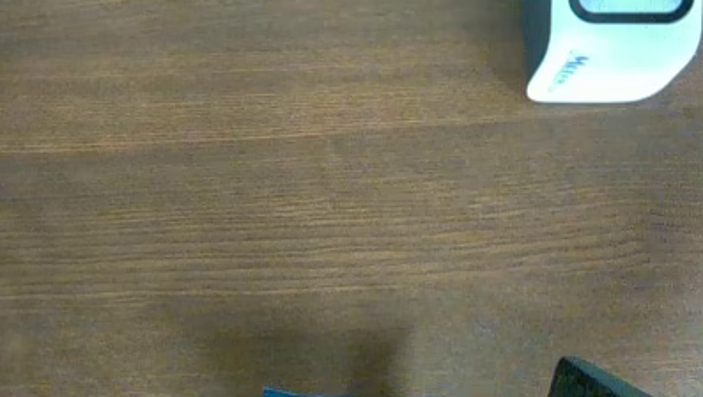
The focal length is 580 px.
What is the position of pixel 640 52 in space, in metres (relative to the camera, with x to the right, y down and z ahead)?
(0.171, -0.088, 0.370)

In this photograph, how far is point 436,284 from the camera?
374 mm

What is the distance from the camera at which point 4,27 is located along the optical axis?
1.270ft

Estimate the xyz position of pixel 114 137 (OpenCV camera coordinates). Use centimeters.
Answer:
(-16.2, -4.2, 37.5)

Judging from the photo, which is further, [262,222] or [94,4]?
[94,4]

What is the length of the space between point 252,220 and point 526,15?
0.237 metres

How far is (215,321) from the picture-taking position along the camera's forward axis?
0.351 metres

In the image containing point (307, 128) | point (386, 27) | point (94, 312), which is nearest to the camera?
point (94, 312)

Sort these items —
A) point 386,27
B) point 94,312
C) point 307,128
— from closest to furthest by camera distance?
point 94,312
point 307,128
point 386,27

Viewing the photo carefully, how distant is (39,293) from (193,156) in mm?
132

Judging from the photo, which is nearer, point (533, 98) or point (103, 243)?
point (103, 243)

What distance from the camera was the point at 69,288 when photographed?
345 millimetres

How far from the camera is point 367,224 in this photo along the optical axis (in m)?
0.380

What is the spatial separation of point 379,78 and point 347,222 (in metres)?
0.106

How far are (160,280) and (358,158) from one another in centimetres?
15.3

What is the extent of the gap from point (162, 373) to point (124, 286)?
2.32 inches

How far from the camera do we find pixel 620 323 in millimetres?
382

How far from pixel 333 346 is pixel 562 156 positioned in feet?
0.653

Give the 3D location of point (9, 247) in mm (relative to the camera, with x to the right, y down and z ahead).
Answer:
(-222, 32, 347)

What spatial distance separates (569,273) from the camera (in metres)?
0.387

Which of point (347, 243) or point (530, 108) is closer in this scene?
point (347, 243)

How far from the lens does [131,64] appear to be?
391 millimetres

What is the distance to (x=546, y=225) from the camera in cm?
39.4
